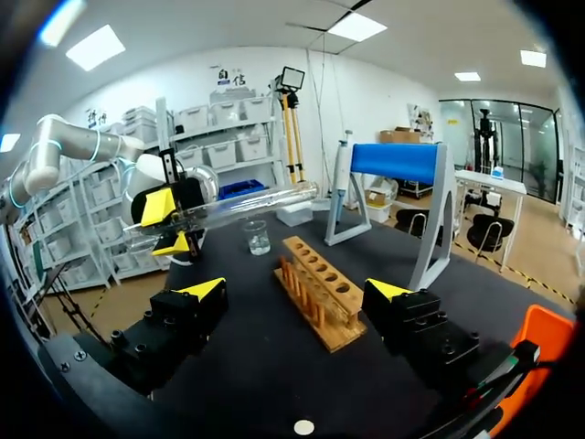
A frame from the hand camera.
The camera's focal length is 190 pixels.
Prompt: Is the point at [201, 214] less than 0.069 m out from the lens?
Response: No

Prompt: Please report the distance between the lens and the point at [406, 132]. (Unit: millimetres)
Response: 2986 mm

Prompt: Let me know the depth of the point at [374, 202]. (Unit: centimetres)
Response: 224.9 cm

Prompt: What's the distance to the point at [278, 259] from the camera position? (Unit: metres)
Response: 0.505 m

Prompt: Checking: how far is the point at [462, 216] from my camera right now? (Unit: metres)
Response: 1.651 m

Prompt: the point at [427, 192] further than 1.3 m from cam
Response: Yes

